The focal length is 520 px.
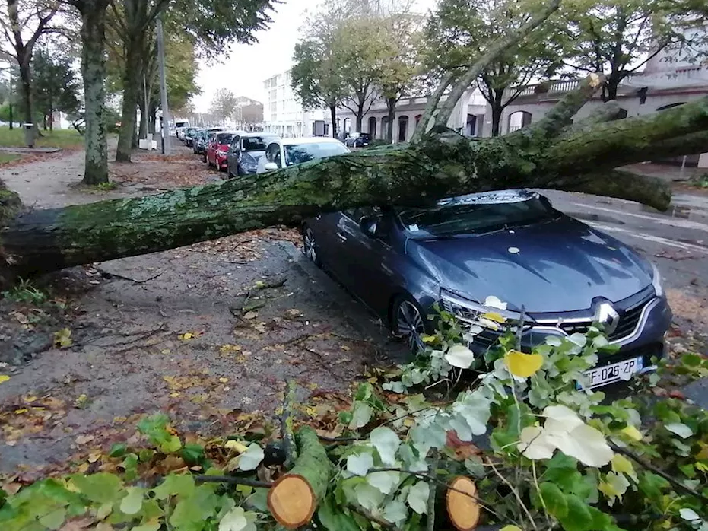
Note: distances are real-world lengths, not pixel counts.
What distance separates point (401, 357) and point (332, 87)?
37609mm

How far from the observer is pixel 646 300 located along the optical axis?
11.9 ft

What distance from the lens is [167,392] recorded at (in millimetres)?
3399

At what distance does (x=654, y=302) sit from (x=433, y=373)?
6.23 ft

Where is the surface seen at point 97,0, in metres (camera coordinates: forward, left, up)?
(10.64, 5.54, 5.72)

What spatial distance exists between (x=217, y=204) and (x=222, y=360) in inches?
53.4

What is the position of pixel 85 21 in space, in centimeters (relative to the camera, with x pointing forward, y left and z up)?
(1074, 585, 531)

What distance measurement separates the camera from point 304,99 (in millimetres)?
46205

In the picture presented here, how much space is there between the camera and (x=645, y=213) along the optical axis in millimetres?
11740

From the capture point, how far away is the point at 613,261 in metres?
3.89

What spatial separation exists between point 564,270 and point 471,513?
2754 mm

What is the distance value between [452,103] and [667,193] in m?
2.43

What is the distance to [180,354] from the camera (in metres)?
3.98

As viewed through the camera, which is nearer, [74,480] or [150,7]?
[74,480]

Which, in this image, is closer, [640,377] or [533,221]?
[640,377]

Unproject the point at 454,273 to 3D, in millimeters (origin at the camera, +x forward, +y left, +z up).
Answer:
(3622, -681, -48)

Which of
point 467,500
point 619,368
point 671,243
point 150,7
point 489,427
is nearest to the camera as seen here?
point 467,500

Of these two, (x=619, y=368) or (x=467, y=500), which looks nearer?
(x=467, y=500)

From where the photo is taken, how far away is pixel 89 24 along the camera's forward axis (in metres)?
10.7

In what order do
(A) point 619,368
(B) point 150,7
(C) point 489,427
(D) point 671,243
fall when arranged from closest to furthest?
(C) point 489,427, (A) point 619,368, (D) point 671,243, (B) point 150,7

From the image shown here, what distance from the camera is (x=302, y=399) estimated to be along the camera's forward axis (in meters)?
3.37

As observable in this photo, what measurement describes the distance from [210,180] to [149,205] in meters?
12.1

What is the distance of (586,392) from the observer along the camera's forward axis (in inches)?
66.5
